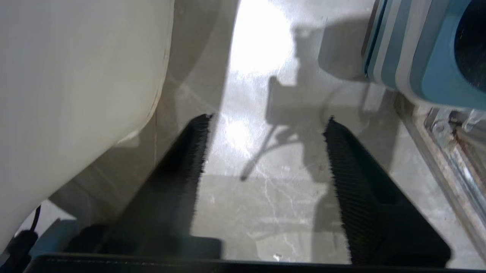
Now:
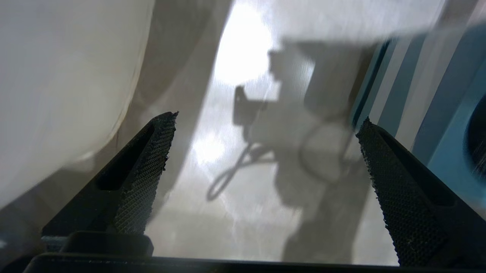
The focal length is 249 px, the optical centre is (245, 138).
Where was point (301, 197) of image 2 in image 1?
[325, 153]
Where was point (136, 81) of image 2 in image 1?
[167, 62]
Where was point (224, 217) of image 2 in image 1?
[256, 178]
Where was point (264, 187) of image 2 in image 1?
[289, 146]
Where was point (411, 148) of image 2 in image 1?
[410, 70]
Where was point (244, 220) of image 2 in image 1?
[274, 179]
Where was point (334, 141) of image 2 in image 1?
[351, 94]
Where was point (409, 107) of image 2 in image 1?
[407, 36]
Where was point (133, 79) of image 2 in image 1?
[164, 60]
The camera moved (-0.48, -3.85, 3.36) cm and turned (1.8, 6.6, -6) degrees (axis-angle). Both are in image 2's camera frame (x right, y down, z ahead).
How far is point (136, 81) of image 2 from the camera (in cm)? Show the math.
Same point in image 1: (167, 62)
Lens distortion: small
Corrected for the turn = (167, 62) rotated by (-1.8, -6.6, 6) degrees = (144, 58)
Shift in y = 58 − 81 = -23 px
Pixels from centre = 58 − 138 = -80 px
Depth = (focal length × move down − pixels from centre × move ahead) ÷ shift = (249 × (-3.85) − (-80) × 3.36) ÷ (-23) = (-958.65 − (-268.8)) ÷ (-23) = -689.85 ÷ (-23) = 30.0 cm
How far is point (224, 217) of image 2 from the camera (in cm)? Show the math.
Same point in image 1: (256, 178)
Lens distortion: small
Corrected for the turn = (256, 178) rotated by (-1.8, -6.6, 6) degrees = (223, 186)
Shift in y = 186 − 217 = -31 px
Pixels from centre = 186 − 138 = 48 px
Depth = (focal length × move down − pixels from centre × move ahead) ÷ shift = (249 × (-3.85) − 48 × 3.36) ÷ (-31) = (-958.65 − 161.28) ÷ (-31) = -1119.93 ÷ (-31) = 36.1 cm
